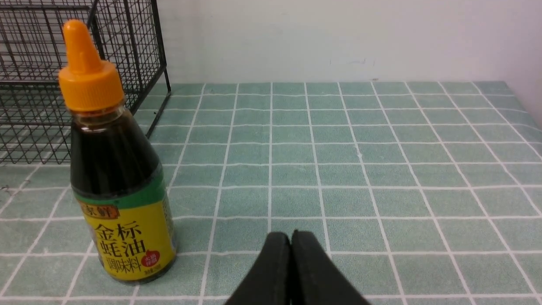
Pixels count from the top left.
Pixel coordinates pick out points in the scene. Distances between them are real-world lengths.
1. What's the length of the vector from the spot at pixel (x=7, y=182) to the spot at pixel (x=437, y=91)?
Roughly 527 mm in a straight line.
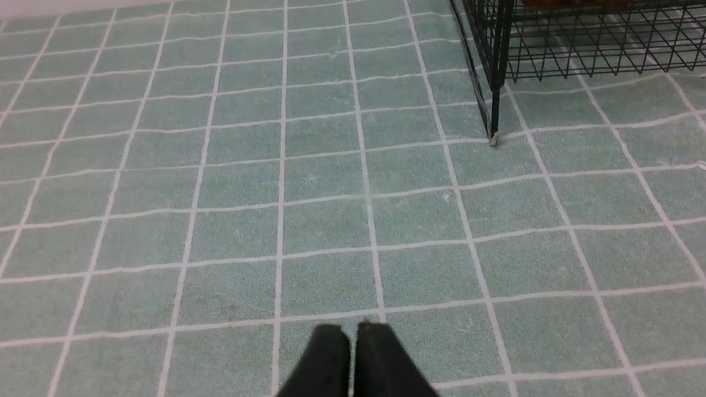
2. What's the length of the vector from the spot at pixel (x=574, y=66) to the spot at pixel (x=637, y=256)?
Roughly 167 mm in a straight line.
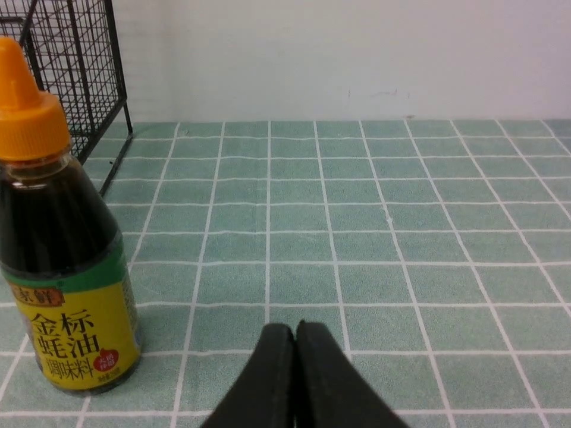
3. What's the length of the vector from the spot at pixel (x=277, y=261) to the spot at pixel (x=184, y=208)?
Roughly 101 mm in a straight line.
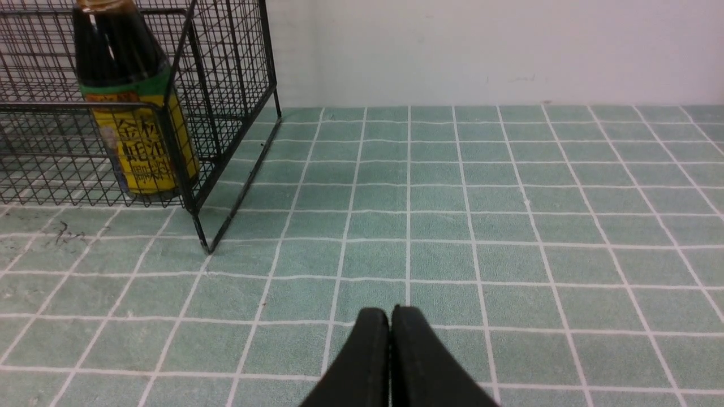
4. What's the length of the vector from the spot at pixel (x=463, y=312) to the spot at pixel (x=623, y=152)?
Roughly 264 mm in a straight line.
